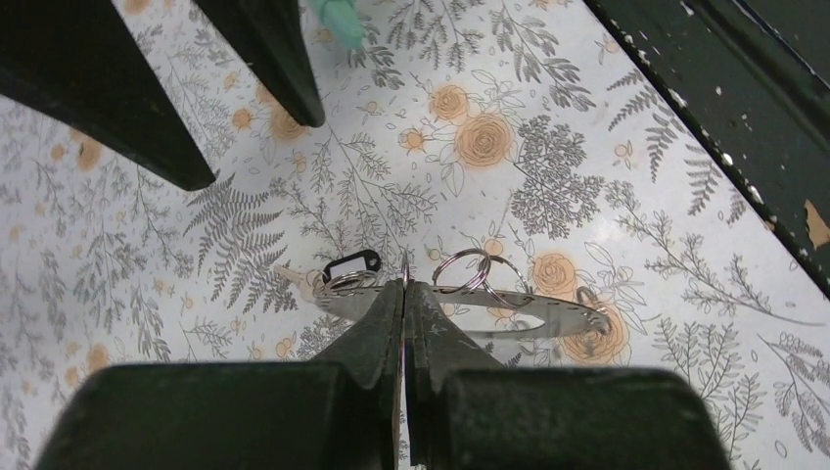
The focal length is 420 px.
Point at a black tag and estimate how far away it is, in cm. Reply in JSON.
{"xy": [361, 261], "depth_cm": 31.6}
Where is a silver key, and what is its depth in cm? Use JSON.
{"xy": [306, 281], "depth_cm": 33.4}
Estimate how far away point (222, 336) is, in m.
0.354
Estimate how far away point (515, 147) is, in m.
0.292
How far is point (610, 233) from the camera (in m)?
0.263
